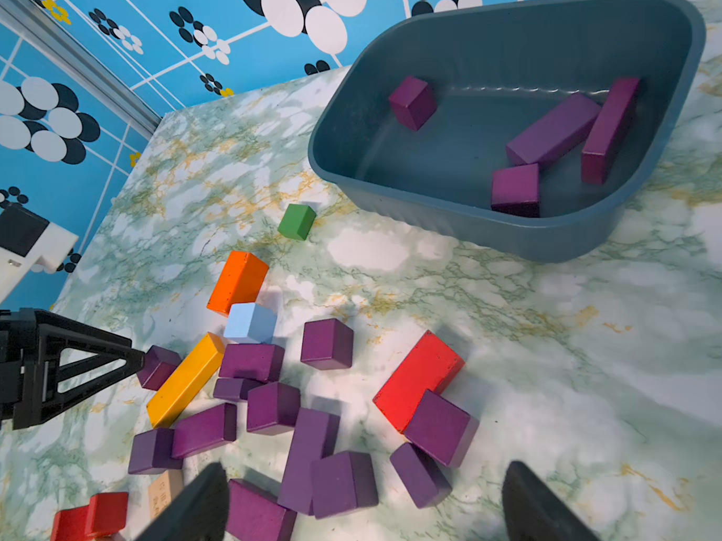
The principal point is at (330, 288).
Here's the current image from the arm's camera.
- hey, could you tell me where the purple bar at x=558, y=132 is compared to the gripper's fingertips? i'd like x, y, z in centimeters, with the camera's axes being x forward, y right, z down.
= 15.7, 14.4, -15.0
